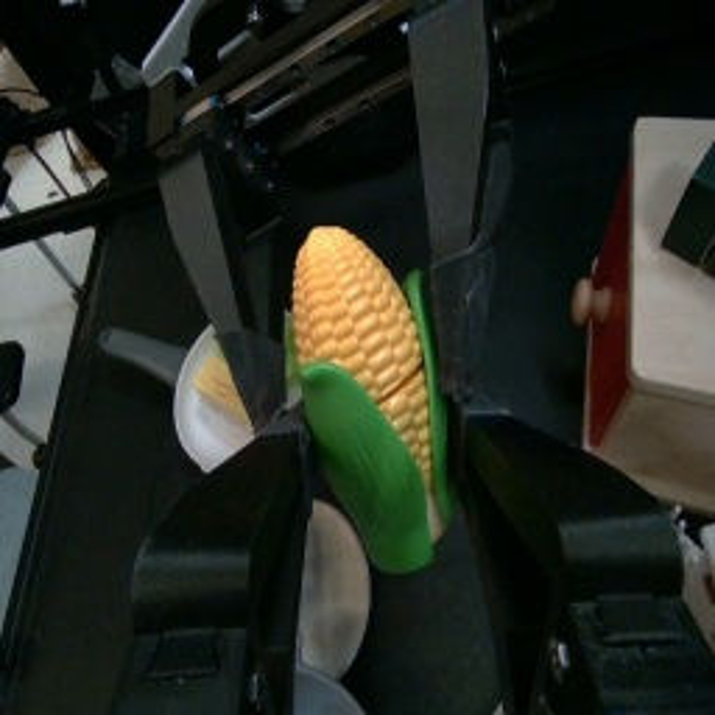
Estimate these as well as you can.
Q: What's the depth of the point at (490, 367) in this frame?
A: 436 millimetres
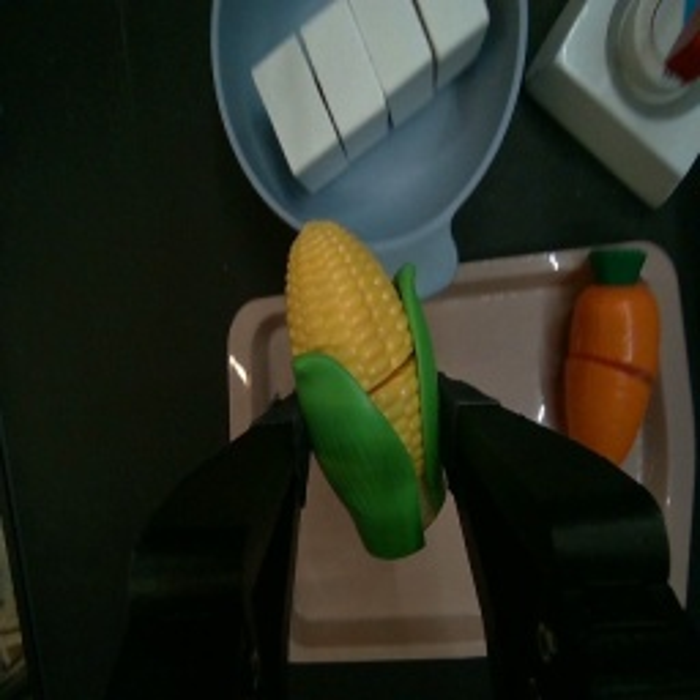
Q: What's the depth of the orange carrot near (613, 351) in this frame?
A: 219 millimetres
